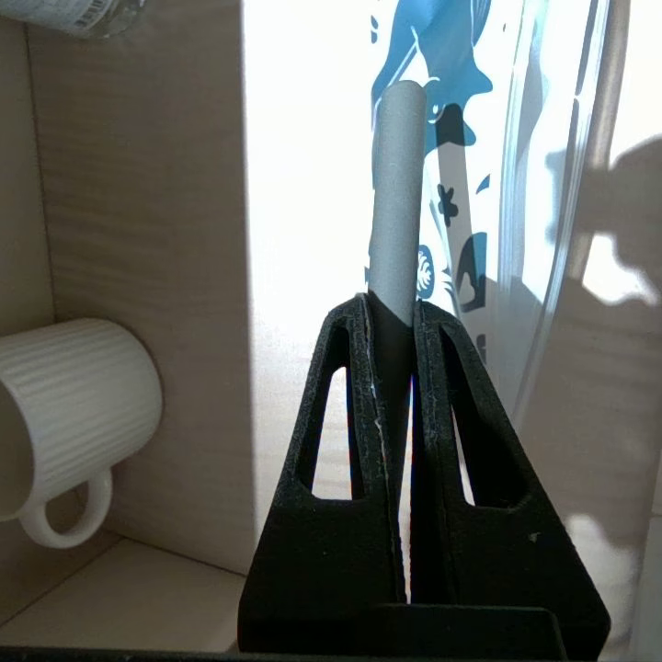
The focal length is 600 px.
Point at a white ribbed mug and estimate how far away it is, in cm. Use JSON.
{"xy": [38, 398], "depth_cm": 28.7}
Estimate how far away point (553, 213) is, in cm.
24.9
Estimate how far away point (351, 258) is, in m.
0.294
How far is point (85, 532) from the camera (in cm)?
34.2
